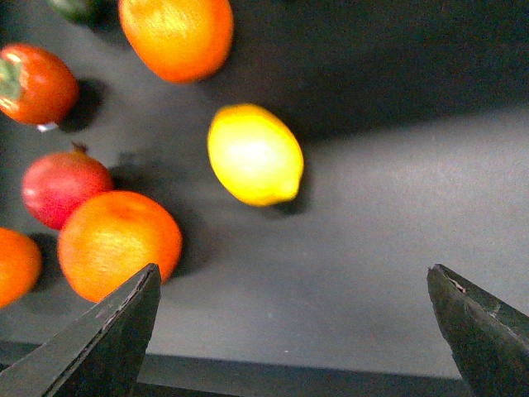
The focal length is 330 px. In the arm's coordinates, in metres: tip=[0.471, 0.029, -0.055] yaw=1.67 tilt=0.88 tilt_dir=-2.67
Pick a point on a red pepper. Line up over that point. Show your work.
Red pepper: pixel (33, 83)
Where the gripper would land: (361, 289)
Gap right in the image ≈ -0.309 m
Gap up in the image ≈ 0.206 m
Image right, in the arm's axes = (cos(yaw), sin(yaw)) = (cos(1.67), sin(1.67)) = (-0.099, 0.995)
Image up, in the arm's axes = (-sin(yaw), cos(yaw)) = (-0.995, -0.099)
Move = gap right × image right + gap up × image up = -0.309 × (-0.099, 0.995) + 0.206 × (-0.995, -0.099) = (-0.174, -0.328) m
New position = tip + move = (0.471, 0.029) + (-0.174, -0.328) = (0.297, -0.299) m
Length of the move = √((-0.174)² + (-0.328)²) = 0.371 m
Lined up already (within 0.02 m)? 0.371 ≥ 0.02, so no
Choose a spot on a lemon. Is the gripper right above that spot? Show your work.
Lemon: pixel (254, 154)
Where the gripper would land: (361, 289)
Gap right in the image ≈ -0.055 m
Gap up in the image ≈ 0.086 m
Image right, in the arm's axes = (cos(yaw), sin(yaw)) = (cos(1.67), sin(1.67)) = (-0.099, 0.995)
Image up, in the arm's axes = (-sin(yaw), cos(yaw)) = (-0.995, -0.099)
Move = gap right × image right + gap up × image up = -0.055 × (-0.099, 0.995) + 0.086 × (-0.995, -0.099) = (-0.080, -0.063) m
New position = tip + move = (0.471, 0.029) + (-0.080, -0.063) = (0.391, -0.034) m
Length of the move = √((-0.080)² + (-0.063)²) = 0.102 m
Lined up (within 0.02 m)? 0.102 ≥ 0.02, so no
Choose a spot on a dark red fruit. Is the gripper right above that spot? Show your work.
Dark red fruit: pixel (65, 186)
Where the gripper would land: (361, 289)
Gap right in the image ≈ -0.240 m
Gap up in the image ≈ 0.085 m
Image right, in the arm's axes = (cos(yaw), sin(yaw)) = (cos(1.67), sin(1.67)) = (-0.099, 0.995)
Image up, in the arm's axes = (-sin(yaw), cos(yaw)) = (-0.995, -0.099)
Move = gap right × image right + gap up × image up = -0.240 × (-0.099, 0.995) + 0.085 × (-0.995, -0.099) = (-0.061, -0.247) m
New position = tip + move = (0.471, 0.029) + (-0.061, -0.247) = (0.410, -0.218) m
Length of the move = √((-0.061)² + (-0.247)²) = 0.254 m
Lined up (within 0.02 m)? 0.254 ≥ 0.02, so no
